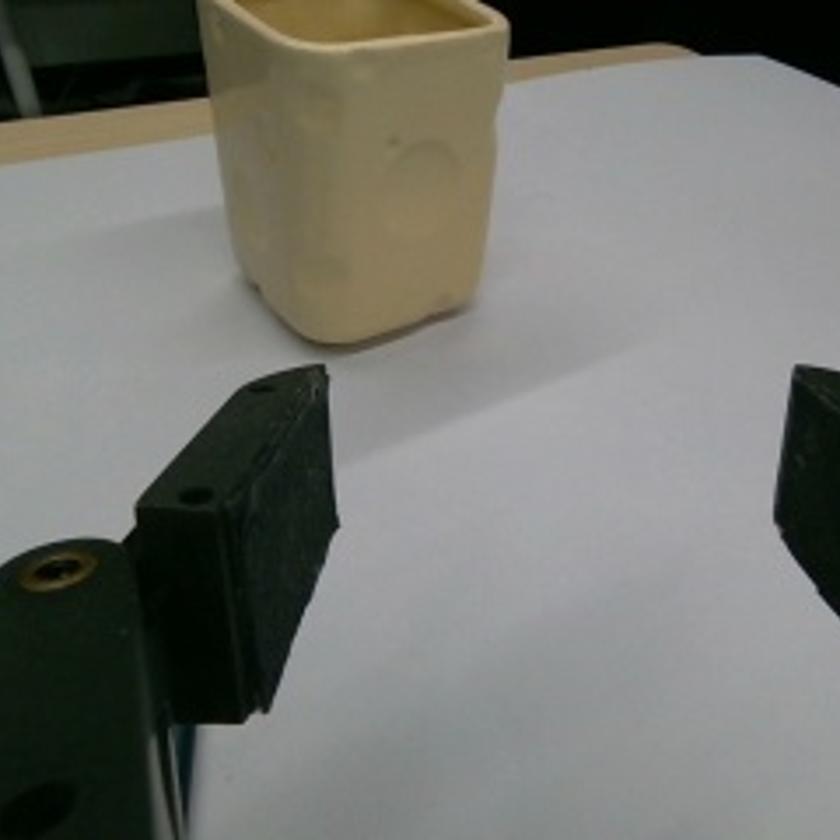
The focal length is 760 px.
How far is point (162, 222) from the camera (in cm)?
33.6
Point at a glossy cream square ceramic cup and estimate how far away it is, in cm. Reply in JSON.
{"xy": [355, 82], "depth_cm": 21.3}
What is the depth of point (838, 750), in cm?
18.7
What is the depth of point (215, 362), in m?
0.268
